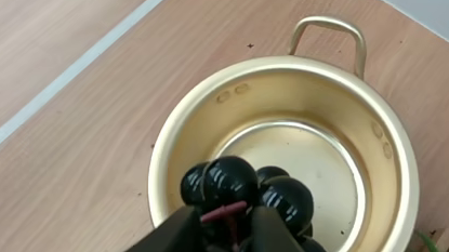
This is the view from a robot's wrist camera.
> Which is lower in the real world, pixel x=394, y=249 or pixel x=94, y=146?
pixel x=94, y=146
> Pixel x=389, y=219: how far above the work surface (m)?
approximately 0.069 m
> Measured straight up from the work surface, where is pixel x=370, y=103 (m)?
approximately 0.073 m
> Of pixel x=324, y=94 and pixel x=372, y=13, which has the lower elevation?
pixel x=372, y=13
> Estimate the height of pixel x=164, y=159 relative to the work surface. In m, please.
approximately 0.071 m
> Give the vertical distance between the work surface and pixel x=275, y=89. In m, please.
approximately 0.057 m
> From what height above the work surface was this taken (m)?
approximately 0.322 m
